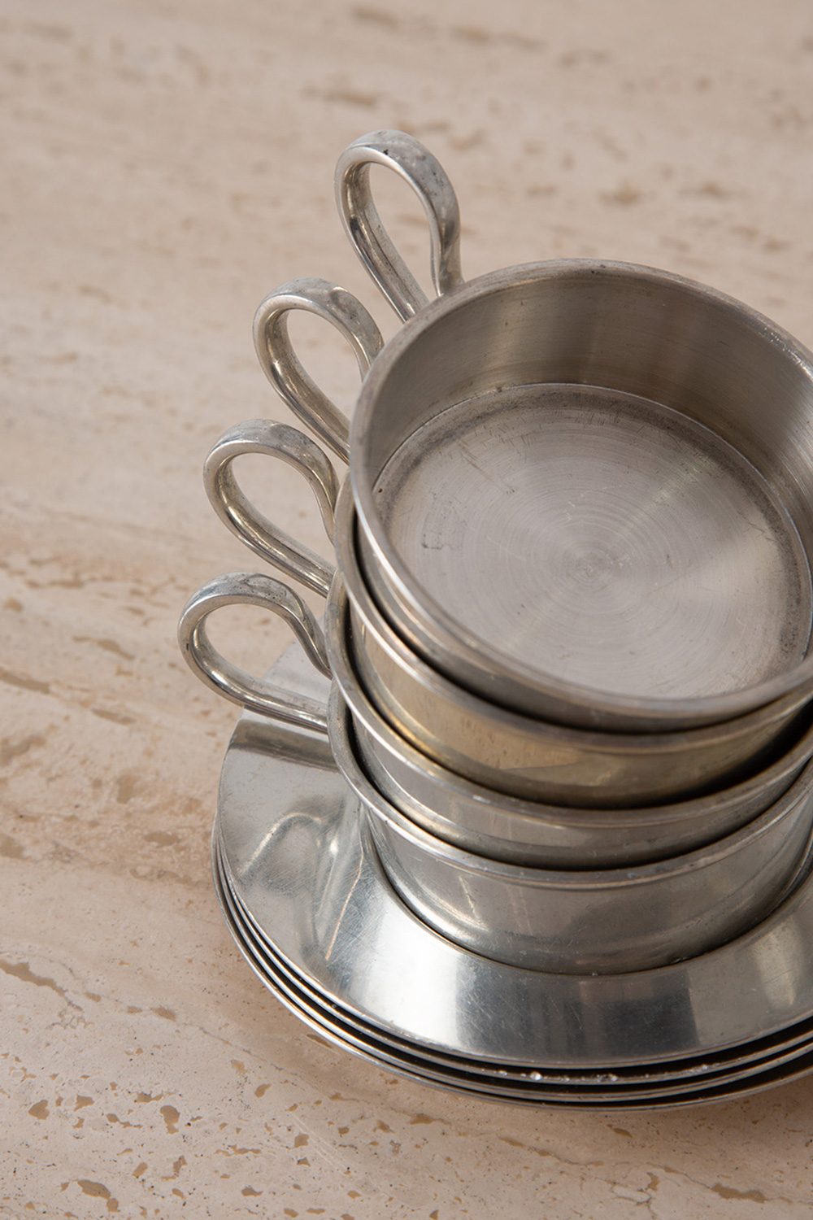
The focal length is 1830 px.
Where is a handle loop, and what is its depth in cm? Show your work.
Position in the image: (375, 231)
Endpoints: (375, 133), (423, 304)
Apparent size = √((423 - 375)² + (304 - 133)²) = 178 px
Real size ≈ 3.4 cm
Depth = focal length · real size / apparent size = 1830 · 3.4 / 178 = 35.0 cm
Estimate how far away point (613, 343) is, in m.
0.37
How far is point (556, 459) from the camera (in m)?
0.37
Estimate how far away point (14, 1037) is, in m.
0.40
